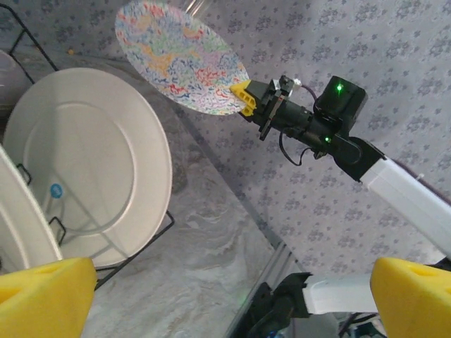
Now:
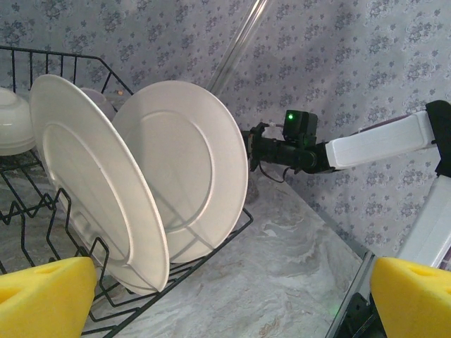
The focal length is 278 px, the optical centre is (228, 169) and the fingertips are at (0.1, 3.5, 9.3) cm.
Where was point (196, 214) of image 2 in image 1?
[113, 221]
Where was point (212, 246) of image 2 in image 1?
[126, 254]
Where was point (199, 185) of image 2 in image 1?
[118, 191]
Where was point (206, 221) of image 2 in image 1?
[122, 229]
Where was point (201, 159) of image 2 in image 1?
[123, 164]
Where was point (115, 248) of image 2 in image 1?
[9, 261]
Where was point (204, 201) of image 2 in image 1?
[123, 208]
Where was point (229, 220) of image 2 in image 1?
[146, 231]
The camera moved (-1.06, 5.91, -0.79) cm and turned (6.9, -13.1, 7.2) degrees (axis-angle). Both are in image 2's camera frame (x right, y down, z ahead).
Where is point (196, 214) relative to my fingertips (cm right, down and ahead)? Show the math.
Same point in image 1: (113, 221)
Lens distortion: small
Without the rotation = (113, 221) rotated by (-6.9, 13.1, -7.2) degrees = (189, 262)
Parallax in y = 262 − 214 = 48 px
Pixels from centre = 262 − 169 = 93 px
Depth = (focal length × move down − pixels from centre × move ahead) ÷ parallax = (278 × 5.91 − 93 × (-0.79)) ÷ 48 = (1642.98 − (-73.47)) ÷ 48 = 1716.45 ÷ 48 = 35.8 cm
Right of the camera = (x − centre x) × depth ÷ focal length = (196 − 228) × 35.8 ÷ 278 = -4.1 cm
Down from the camera = (y − centre y) × depth ÷ focal length = (214 − 169) × 35.8 ÷ 278 = 5.8 cm
From the fingertips = (right, down, depth) − fingertips = (-4.1, 5.8, 35.8) − (0.1, 3.5, 9.3) = (-4.2, 2.3, 26.5) cm
Between the fingers? no
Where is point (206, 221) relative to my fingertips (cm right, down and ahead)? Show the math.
Same point in image 1: (122, 229)
Lens distortion: small
Without the rotation = (122, 229) rotated by (-6.9, 13.1, -7.2) degrees = (198, 270)
Parallax in y = 270 − 221 = 49 px
Pixels from centre = 270 − 169 = 101 px
Depth = (focal length × move down − pixels from centre × move ahead) ÷ parallax = (278 × 5.91 − 101 × (-0.79)) ÷ 49 = (1642.98 − (-79.79)) ÷ 49 = 1722.77 ÷ 49 = 35.2 cm
Right of the camera = (x − centre x) × depth ÷ focal length = (206 − 228) × 35.2 ÷ 278 = -2.8 cm
Down from the camera = (y − centre y) × depth ÷ focal length = (221 − 169) × 35.2 ÷ 278 = 6.6 cm
From the fingertips = (right, down, depth) − fingertips = (-2.8, 6.6, 35.2) − (0.1, 3.5, 9.3) = (-2.9, 3.1, 25.9) cm
Between the fingers? no
